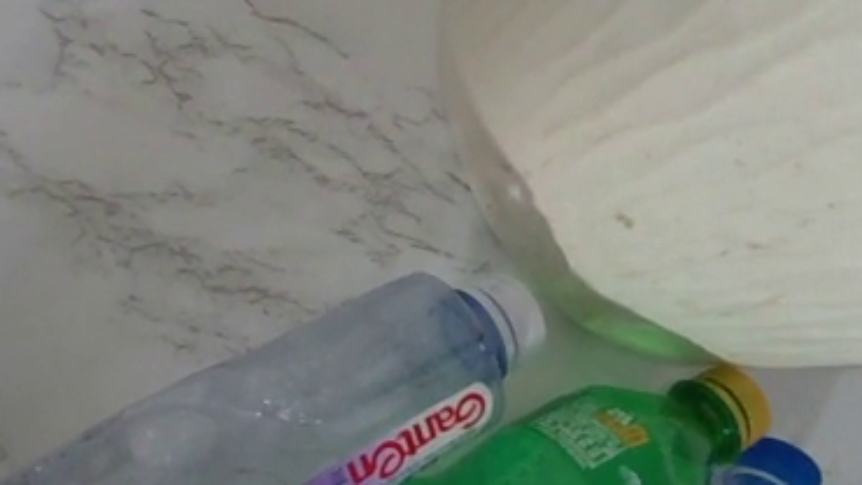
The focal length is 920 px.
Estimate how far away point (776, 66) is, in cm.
19.6
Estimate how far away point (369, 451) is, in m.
0.251
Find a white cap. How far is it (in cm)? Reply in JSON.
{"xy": [516, 313], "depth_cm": 28.6}
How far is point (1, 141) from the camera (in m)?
0.280
